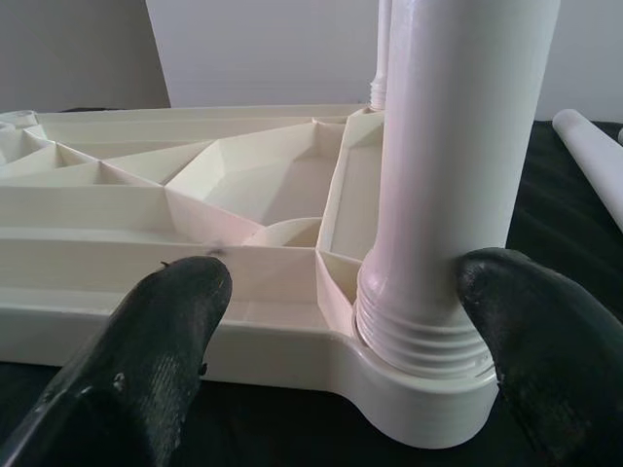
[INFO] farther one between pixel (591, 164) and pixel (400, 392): Pixel (591, 164).
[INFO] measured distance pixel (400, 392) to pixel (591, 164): 32.8 cm.
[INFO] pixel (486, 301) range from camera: 8.4 cm.
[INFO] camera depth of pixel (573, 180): 34.9 cm.
